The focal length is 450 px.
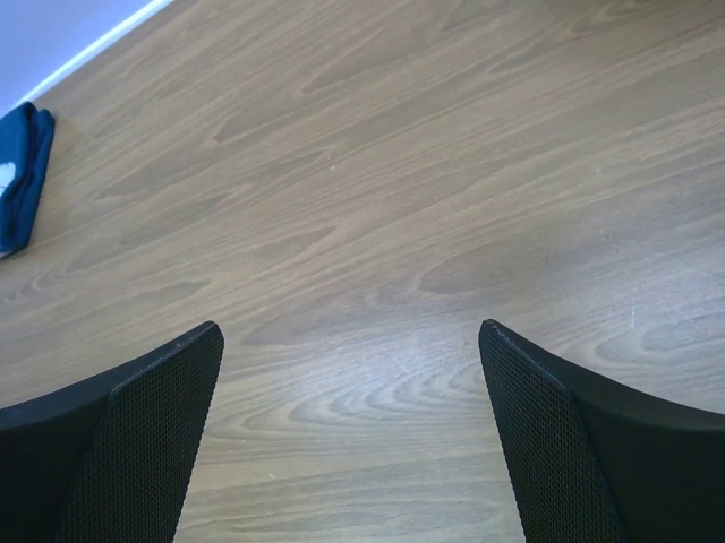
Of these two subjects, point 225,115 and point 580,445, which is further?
point 225,115

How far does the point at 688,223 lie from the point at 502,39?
0.603 ft

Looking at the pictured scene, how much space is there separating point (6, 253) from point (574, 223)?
0.67 metres

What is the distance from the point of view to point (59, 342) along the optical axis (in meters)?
0.48

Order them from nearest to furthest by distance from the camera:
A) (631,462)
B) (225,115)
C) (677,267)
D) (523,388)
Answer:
1. (631,462)
2. (523,388)
3. (677,267)
4. (225,115)

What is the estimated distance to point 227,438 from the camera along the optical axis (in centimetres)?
35.3

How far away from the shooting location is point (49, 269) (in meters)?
0.53

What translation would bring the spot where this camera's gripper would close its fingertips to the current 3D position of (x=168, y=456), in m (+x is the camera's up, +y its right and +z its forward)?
(-0.026, -0.043, -0.040)

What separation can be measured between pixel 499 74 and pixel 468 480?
0.28m

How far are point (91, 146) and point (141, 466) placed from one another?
0.58 meters

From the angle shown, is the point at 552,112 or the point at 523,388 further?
the point at 552,112

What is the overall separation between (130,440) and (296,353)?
0.823 feet

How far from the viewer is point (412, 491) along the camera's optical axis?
27.8 centimetres

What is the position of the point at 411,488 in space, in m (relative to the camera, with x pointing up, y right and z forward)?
(-0.135, 0.029, 0.279)

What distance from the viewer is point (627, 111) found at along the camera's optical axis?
27.4 centimetres

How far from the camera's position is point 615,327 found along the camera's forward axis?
0.25 meters

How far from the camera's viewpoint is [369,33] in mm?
385

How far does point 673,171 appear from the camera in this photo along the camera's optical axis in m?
0.25

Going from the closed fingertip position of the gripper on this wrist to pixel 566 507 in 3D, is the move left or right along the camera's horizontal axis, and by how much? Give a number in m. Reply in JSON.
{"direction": "right", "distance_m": 0.045}

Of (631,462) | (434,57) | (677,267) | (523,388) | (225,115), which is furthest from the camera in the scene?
(225,115)

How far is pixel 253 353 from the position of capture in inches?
14.20

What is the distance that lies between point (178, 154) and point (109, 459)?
1.446 ft

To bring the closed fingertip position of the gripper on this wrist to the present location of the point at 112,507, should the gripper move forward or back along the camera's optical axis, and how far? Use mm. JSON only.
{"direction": "back", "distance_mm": 63}

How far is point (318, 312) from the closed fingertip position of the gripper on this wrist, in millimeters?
195

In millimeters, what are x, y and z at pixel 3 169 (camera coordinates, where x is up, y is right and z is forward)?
(141, -486, 590)

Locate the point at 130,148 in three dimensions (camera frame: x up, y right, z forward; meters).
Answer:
(0.145, -0.272, 0.510)

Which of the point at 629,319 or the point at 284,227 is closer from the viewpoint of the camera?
the point at 629,319
